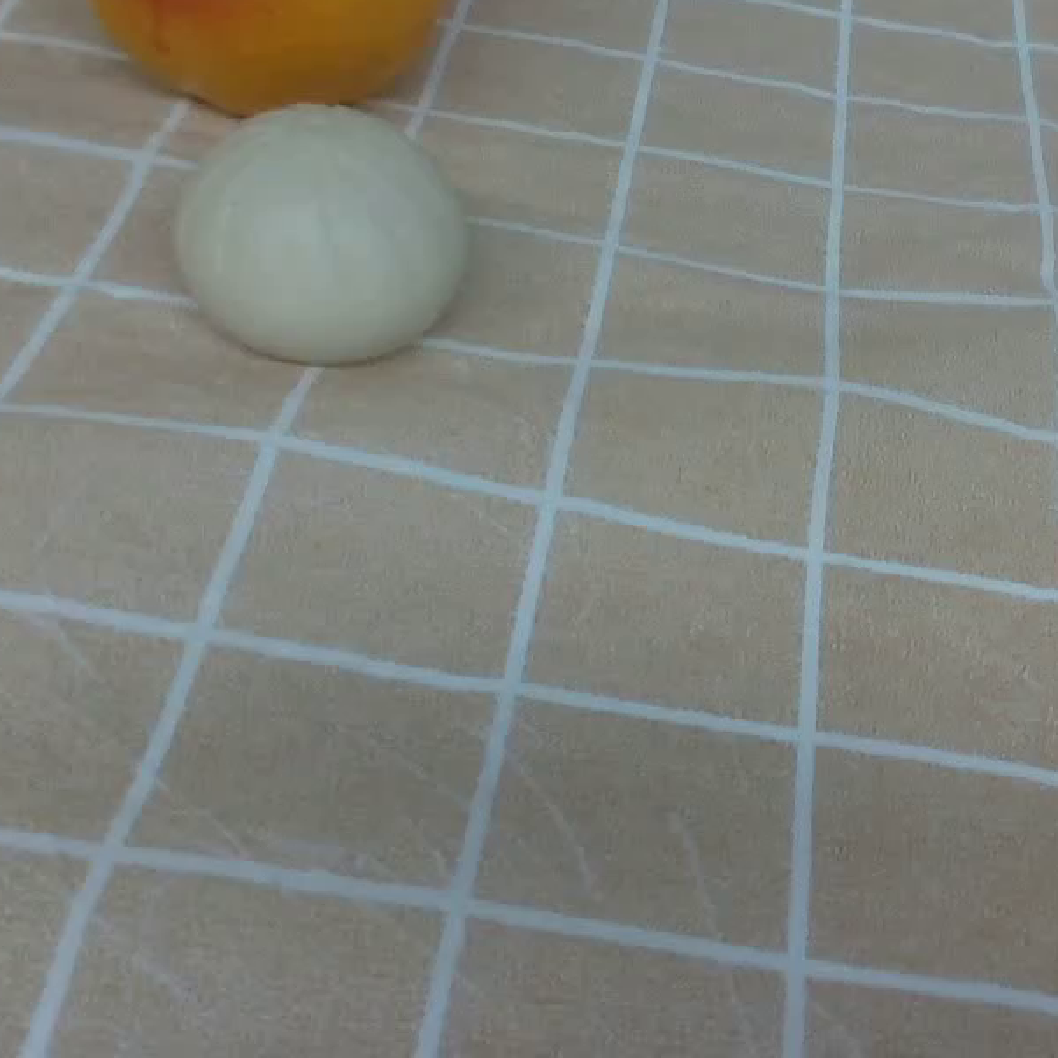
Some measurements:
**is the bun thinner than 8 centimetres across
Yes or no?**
yes

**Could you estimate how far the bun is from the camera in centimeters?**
Its depth is about 27.9 centimetres.

